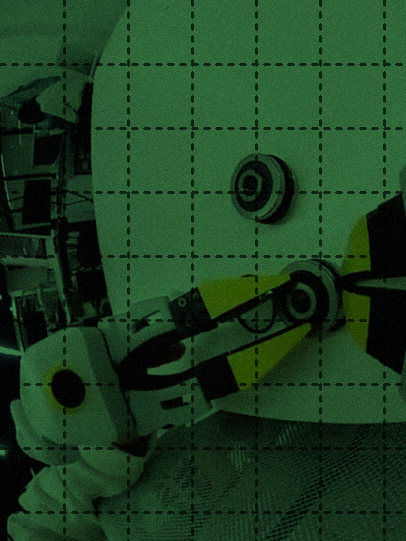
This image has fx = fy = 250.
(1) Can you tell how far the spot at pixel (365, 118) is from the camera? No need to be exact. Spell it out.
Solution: Ninety-two millimetres.
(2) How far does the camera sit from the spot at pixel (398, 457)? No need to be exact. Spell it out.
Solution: Ninety millimetres.
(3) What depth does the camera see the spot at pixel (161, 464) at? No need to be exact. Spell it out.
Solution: Two hundred fourteen millimetres.
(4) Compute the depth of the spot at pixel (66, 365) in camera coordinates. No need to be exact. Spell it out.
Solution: One hundred twenty-two millimetres.
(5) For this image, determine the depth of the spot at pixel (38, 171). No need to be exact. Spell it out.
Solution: Two thousand five hundred seventy-eight millimetres.
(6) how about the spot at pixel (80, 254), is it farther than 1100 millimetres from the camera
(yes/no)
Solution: Yes.
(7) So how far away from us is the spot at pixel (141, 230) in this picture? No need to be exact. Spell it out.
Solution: Three hundred forty millimetres.
